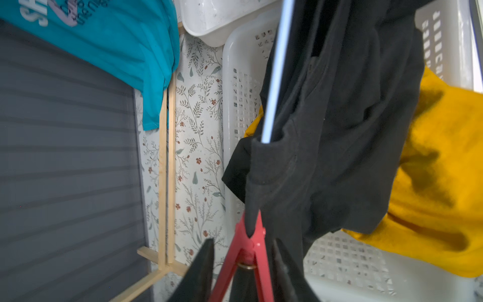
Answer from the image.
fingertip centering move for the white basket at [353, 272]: 14.4 cm to the right, 14.1 cm down
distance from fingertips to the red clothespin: 0.7 cm
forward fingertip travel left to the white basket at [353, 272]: 6.6 cm
